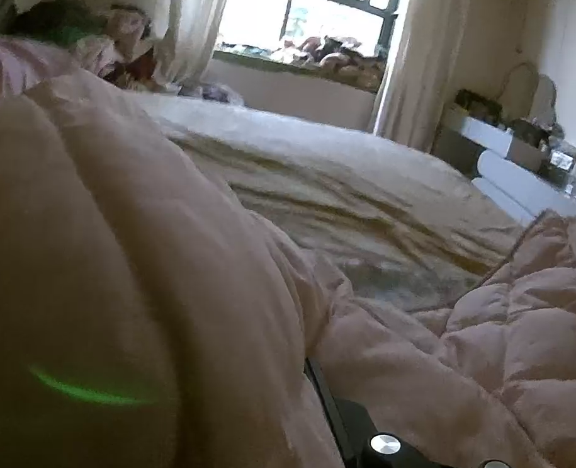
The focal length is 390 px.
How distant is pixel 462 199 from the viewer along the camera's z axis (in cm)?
116.5

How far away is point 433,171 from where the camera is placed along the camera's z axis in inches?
56.01

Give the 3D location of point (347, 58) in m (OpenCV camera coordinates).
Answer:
(0.477, -1.329, 2.724)

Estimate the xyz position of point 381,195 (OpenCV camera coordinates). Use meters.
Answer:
(0.230, -0.096, 0.931)

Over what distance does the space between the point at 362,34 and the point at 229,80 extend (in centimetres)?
139.8

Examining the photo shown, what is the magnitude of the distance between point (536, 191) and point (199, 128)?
5.805ft

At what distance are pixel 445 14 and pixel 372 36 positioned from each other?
2.777ft

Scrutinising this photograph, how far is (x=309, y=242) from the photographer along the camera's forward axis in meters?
0.615

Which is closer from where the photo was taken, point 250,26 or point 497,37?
point 497,37

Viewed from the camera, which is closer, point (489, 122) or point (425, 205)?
point (425, 205)

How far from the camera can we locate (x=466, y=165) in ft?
8.686

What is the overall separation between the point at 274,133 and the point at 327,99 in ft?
5.540

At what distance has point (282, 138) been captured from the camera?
1.247 meters

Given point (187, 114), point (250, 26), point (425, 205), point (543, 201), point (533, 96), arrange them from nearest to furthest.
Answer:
1. point (425, 205)
2. point (187, 114)
3. point (543, 201)
4. point (533, 96)
5. point (250, 26)

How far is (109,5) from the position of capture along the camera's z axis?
221.2 cm

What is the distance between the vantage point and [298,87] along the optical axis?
2.774 m

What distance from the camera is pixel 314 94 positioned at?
9.197 ft

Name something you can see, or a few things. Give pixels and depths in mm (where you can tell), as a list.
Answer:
- beige bed sheet (329,180): 928 mm
- cluttered dresser (517,155): 2055 mm
- large pink quilted garment (549,332)
